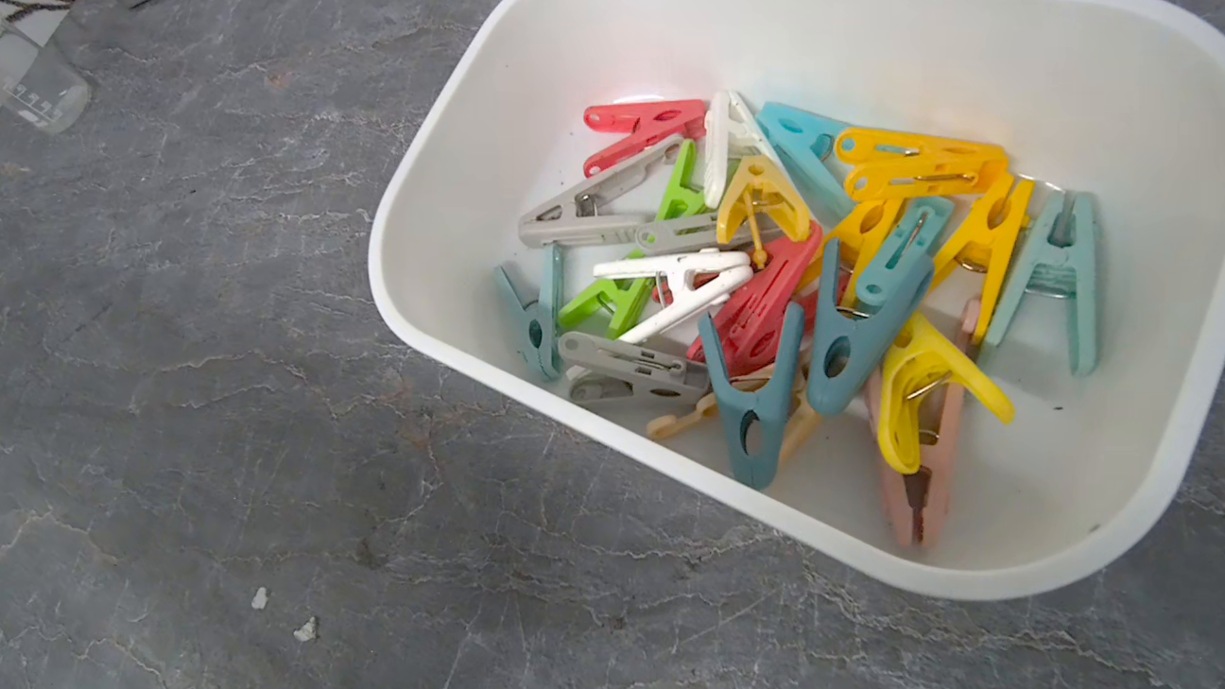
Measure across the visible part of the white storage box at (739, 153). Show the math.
Real size ≈ 24.5 cm
Endpoints: (482, 28), (1215, 384)
Size in pixels = √((1215 − 482)² + (384 − 28)²) = 815 px
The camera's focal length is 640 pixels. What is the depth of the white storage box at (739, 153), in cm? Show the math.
Depth = focal length × real size ÷ size in pixels = 640 × 24.5 ÷ 815 = 19.2 cm
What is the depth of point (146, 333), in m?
0.361
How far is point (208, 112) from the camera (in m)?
0.410
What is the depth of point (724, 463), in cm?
22.8
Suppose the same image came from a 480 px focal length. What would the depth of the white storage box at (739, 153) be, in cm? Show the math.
Depth = focal length × real size ÷ size in pixels = 480 × 24.5 ÷ 815 = 14.4 cm
